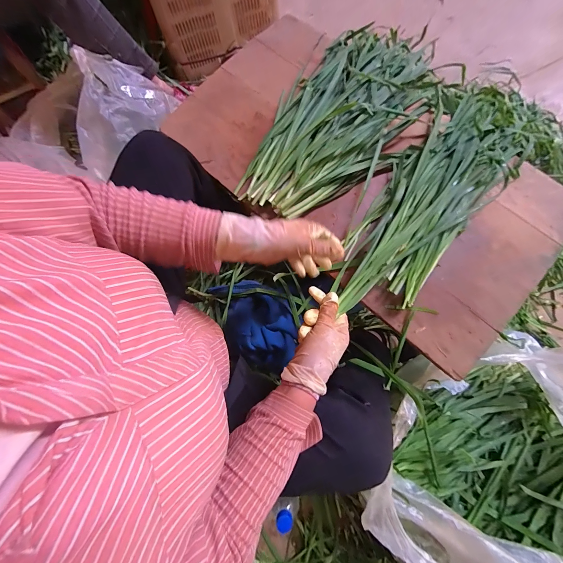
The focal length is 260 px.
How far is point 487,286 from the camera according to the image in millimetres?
459

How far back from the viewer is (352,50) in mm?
561

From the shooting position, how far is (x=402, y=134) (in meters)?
0.533

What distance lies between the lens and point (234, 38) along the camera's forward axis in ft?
3.134

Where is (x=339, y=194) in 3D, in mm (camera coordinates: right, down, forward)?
(116, -171, 513)

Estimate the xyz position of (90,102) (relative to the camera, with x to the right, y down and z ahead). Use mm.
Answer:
(-480, -452, 654)

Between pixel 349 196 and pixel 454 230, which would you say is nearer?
pixel 454 230

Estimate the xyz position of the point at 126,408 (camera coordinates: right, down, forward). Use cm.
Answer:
(-10.5, 8.6, 17.6)

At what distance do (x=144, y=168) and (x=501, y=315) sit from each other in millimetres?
656

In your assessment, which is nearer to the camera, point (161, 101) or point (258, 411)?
point (258, 411)

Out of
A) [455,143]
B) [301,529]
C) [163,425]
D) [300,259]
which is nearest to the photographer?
[163,425]

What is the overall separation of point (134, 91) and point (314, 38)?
19.89 inches

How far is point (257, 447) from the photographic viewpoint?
0.298 metres

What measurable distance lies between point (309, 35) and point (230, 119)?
280mm

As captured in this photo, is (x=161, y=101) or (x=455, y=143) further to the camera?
(x=161, y=101)

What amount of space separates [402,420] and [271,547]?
54.7 centimetres

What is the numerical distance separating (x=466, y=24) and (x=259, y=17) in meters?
0.814

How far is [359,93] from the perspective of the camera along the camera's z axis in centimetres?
50.1

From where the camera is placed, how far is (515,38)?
3.277 ft

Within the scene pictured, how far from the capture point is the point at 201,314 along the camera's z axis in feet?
1.436

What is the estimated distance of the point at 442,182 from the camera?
454 millimetres

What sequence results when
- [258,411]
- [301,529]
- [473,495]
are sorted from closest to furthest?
[258,411]
[473,495]
[301,529]

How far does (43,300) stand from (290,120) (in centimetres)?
52.6
